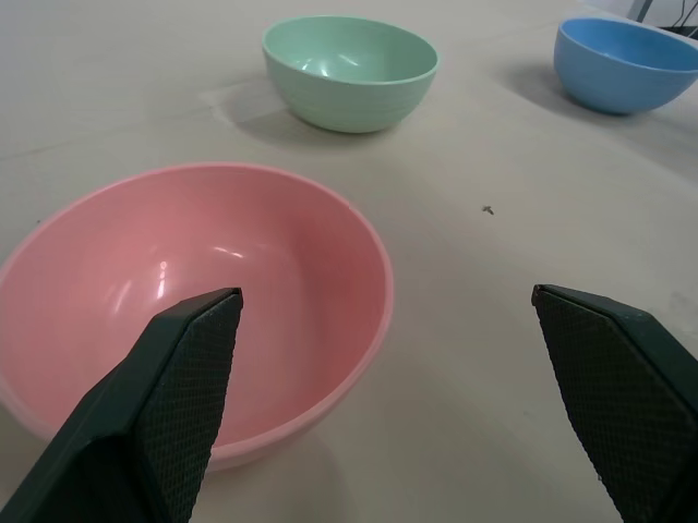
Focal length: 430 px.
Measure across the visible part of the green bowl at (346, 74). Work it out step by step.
True span ≈ 11.7 cm
Opposite edges: (268, 74), (434, 74)
Apparent span = 434 - 268 = 166 px
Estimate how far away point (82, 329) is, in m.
0.176
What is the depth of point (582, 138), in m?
0.380
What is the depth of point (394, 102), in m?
0.300
